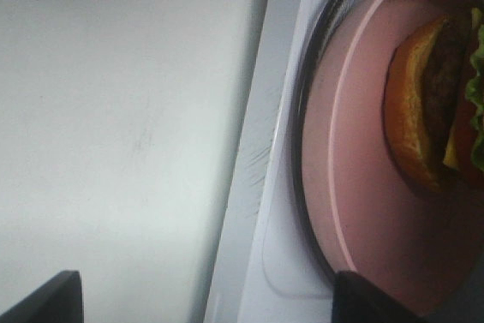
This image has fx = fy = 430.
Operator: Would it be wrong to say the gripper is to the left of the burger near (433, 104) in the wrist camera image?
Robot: no
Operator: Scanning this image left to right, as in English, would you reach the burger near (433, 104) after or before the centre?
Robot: after
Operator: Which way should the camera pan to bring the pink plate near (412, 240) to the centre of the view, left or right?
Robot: right
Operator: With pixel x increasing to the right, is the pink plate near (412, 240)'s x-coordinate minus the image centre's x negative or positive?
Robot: positive
